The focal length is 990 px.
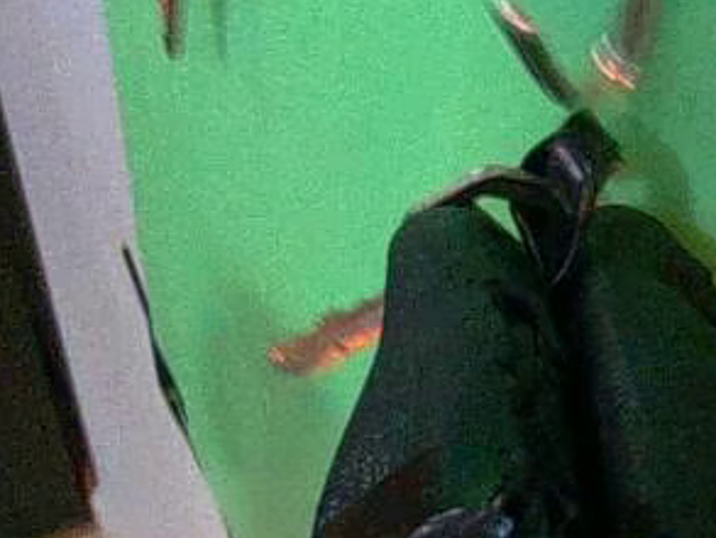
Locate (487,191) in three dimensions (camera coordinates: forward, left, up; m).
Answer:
(0.101, -0.013, 0.008)

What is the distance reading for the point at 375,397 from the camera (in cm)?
7.2

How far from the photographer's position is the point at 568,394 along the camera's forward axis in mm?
77

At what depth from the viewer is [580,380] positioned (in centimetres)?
7.8

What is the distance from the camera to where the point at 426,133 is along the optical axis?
5.47 inches

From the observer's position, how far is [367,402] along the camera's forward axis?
72mm

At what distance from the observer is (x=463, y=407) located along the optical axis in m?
0.07

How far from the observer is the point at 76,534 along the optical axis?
91.1cm

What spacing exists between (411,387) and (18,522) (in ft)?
2.88

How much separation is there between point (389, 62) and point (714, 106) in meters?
0.06

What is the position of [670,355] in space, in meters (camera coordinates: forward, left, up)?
(0.075, -0.024, -0.007)

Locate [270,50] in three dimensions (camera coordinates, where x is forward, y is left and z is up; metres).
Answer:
(0.181, 0.016, 0.040)

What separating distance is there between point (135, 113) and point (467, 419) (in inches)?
9.45

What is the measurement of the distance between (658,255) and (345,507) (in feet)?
0.14

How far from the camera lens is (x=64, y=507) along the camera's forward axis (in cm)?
88.7

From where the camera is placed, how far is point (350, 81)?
156 mm
